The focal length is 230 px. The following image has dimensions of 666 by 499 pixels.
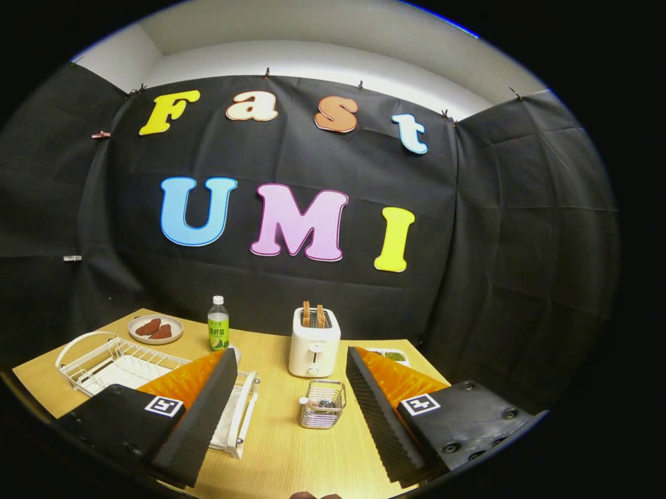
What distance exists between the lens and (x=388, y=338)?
3.129ft

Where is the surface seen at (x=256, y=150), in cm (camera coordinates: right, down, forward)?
(-28.4, -45.6, 77.9)

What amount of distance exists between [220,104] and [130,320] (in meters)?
1.108

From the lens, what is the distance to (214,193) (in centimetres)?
74.0

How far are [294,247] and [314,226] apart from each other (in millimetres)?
116

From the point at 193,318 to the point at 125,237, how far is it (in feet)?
1.629

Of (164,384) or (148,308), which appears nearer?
(164,384)

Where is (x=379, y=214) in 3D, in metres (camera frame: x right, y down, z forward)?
(0.193, -0.165, 0.919)

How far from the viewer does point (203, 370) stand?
3.60 inches

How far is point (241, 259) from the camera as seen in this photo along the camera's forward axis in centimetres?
77.6

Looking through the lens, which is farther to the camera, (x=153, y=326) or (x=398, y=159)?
(x=398, y=159)

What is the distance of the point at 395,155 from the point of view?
94.4cm

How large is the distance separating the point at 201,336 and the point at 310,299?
1.422 ft

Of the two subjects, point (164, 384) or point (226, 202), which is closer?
point (164, 384)

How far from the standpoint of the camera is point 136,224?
0.659 meters

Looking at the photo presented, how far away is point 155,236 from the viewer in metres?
0.686

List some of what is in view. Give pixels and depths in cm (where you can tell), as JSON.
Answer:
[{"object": "green-labelled bottle", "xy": [219, 324], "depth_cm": 51.5}, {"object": "white wire dish rack", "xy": [89, 350]}, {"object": "small wire basket", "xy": [323, 405]}, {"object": "white toaster", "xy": [314, 343], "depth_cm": 49.4}]

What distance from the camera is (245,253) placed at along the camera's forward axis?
779mm
